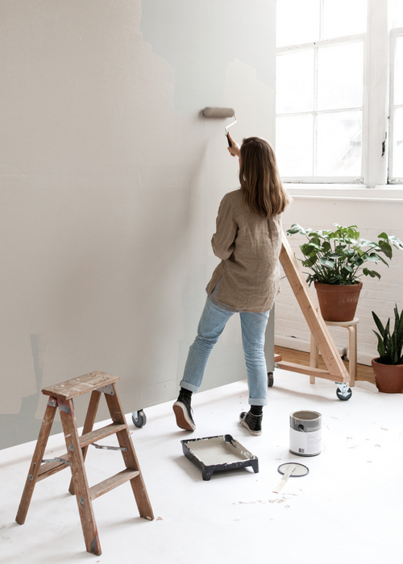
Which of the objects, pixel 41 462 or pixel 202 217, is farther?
pixel 202 217

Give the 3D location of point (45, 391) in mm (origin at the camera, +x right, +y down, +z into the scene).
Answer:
(-526, 371, 1879)

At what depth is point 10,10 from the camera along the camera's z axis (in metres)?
2.03

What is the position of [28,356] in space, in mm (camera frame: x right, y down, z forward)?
(-698, 301, 2248)

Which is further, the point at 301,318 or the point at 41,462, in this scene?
the point at 301,318

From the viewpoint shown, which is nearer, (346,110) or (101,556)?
(101,556)

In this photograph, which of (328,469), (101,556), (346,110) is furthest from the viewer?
(346,110)

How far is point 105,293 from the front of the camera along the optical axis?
2.46 meters

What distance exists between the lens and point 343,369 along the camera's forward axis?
312cm

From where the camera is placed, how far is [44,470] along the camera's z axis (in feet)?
6.43

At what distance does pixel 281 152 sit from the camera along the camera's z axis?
427 cm

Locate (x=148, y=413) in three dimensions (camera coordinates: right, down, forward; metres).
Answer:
(-0.28, 0.69, 2.92)

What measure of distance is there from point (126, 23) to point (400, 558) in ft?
7.41

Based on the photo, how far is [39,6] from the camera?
210 centimetres

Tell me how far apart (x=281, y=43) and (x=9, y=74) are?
2.63 meters

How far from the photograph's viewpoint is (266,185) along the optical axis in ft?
7.85

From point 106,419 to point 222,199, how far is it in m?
1.19

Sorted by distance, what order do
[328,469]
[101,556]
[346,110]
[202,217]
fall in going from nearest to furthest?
[101,556], [328,469], [202,217], [346,110]

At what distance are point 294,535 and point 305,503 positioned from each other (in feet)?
0.69

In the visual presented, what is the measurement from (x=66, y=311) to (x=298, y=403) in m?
1.42

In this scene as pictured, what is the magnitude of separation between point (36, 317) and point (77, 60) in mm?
1047

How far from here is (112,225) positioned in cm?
244

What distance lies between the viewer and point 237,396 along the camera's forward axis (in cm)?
318
